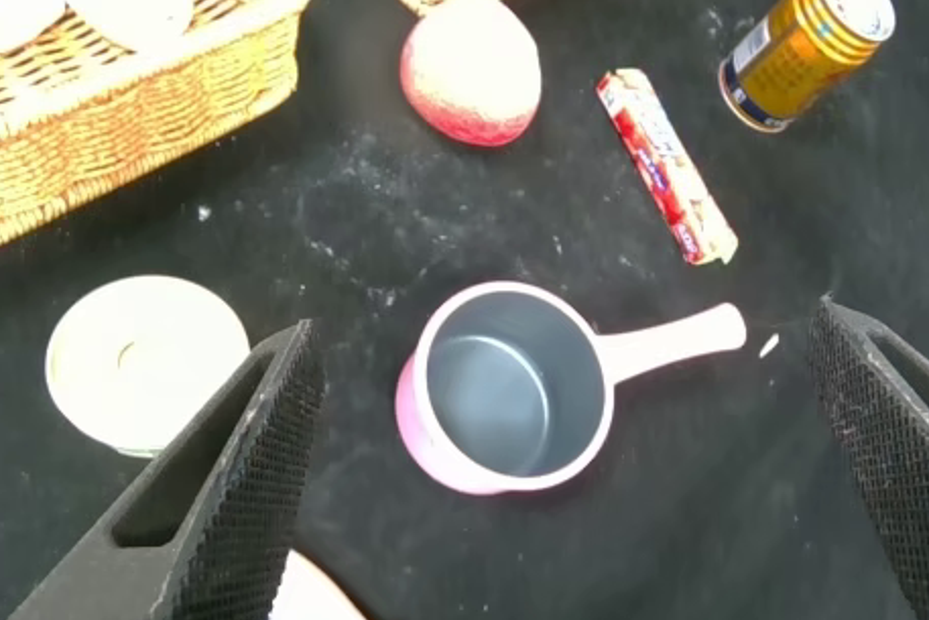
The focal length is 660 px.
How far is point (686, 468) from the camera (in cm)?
35.2
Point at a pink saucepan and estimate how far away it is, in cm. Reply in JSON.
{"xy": [513, 370], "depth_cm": 33.0}
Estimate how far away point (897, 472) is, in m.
0.094
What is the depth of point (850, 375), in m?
0.106
